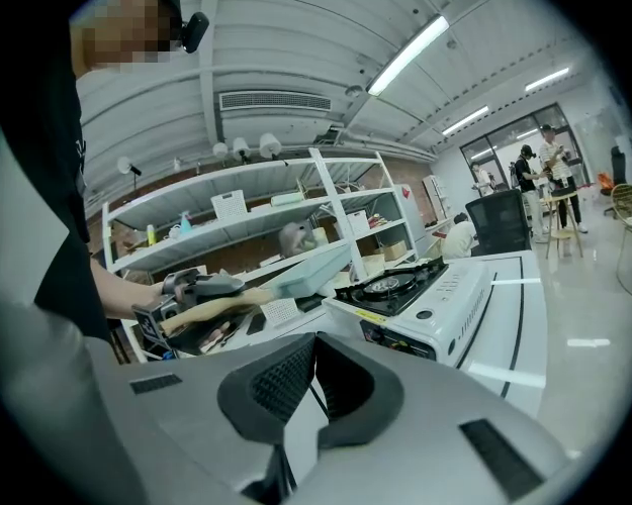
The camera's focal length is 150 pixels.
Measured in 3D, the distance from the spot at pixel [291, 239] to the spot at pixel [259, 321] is 73.8 cm.
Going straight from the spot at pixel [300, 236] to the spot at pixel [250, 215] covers 43.4 cm.
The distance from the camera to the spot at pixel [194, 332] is 16.4 cm.
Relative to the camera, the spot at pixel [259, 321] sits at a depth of 116.8 cm.
